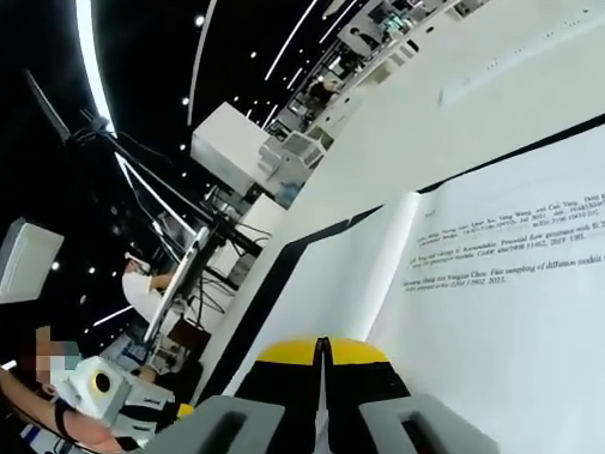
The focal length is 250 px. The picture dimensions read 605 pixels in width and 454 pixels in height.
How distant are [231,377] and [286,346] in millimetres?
204

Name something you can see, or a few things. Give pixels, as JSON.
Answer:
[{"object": "printed page", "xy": [549, 296]}]

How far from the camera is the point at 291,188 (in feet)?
13.236

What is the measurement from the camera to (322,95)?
14.241 feet

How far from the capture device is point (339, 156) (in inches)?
20.08

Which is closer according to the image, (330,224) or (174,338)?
(330,224)

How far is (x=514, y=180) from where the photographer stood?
8.3 cm

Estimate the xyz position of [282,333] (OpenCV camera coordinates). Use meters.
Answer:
(-0.019, 0.094, 0.209)

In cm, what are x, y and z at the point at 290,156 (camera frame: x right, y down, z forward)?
(-17.4, -98.6, 344.0)

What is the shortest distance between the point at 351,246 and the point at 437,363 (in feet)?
0.443

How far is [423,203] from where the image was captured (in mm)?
139

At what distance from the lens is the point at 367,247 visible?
0.564ft

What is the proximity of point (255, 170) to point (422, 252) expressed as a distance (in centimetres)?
424.0

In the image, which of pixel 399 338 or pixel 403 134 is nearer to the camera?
pixel 399 338

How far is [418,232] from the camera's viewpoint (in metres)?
0.126

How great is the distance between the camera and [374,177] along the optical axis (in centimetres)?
26.9

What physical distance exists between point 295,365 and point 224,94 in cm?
517.6

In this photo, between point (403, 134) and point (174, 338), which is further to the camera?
point (174, 338)
